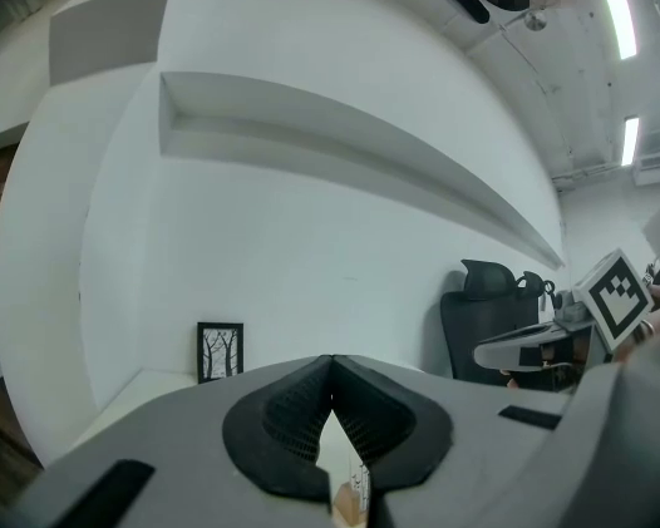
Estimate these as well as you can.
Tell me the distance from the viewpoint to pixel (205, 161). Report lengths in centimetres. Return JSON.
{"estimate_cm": 42}

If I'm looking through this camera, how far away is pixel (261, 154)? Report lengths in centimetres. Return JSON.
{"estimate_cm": 47}

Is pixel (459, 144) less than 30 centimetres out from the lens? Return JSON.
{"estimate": false}

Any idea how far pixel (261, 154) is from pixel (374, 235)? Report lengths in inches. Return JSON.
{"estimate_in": 16}

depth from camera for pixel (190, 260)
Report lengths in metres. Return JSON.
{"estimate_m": 0.40}

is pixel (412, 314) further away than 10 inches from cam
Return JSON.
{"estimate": true}

